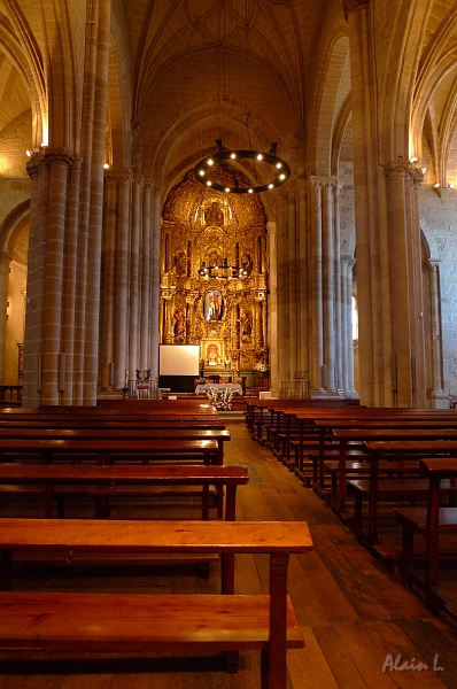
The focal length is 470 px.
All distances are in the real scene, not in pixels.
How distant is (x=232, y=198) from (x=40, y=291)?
63.5ft

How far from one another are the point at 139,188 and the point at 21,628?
55.7ft

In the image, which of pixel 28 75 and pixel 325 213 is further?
pixel 325 213

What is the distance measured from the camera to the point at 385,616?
8.29 feet

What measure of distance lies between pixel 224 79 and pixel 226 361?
13.6m

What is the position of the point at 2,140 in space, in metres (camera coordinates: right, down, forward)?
(-8.06, -7.28, 16.80)

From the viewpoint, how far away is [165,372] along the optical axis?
79.8 feet

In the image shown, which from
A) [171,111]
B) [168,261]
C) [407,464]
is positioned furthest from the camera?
[168,261]

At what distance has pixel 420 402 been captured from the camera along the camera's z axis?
9.89 metres

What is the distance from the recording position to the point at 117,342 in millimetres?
15648

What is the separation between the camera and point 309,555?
3391 mm

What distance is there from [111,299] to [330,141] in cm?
957

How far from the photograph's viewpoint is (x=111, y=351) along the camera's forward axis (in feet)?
51.0

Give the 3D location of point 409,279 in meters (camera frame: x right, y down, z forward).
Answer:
(3.85, -1.38, 10.01)

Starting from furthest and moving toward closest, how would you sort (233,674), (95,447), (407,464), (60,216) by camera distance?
(60,216) > (407,464) > (95,447) > (233,674)

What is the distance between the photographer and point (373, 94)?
10711 millimetres

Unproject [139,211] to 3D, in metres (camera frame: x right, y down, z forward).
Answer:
(-3.22, -4.80, 17.02)

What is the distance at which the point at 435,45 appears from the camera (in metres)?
11.8

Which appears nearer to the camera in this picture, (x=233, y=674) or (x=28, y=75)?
(x=233, y=674)

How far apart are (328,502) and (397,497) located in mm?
791

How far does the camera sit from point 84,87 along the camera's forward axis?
384 inches

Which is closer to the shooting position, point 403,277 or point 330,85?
point 403,277

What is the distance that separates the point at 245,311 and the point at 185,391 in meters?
5.73
